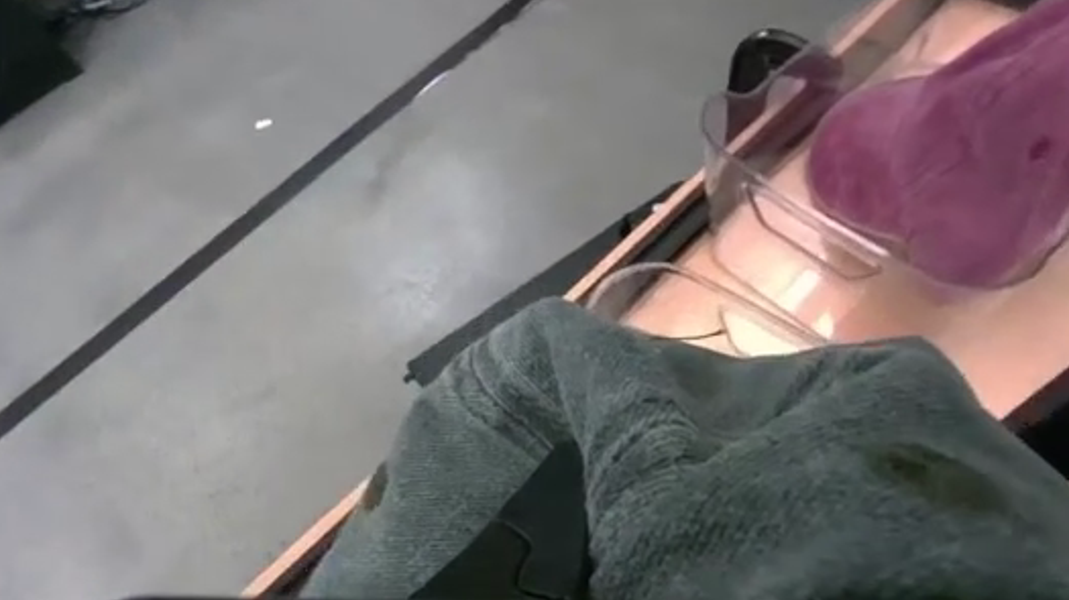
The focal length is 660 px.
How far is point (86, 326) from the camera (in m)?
1.640
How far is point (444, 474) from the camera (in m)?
0.120
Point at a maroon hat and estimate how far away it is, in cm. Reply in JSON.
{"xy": [951, 151], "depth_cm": 29.9}
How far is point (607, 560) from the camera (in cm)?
6.9
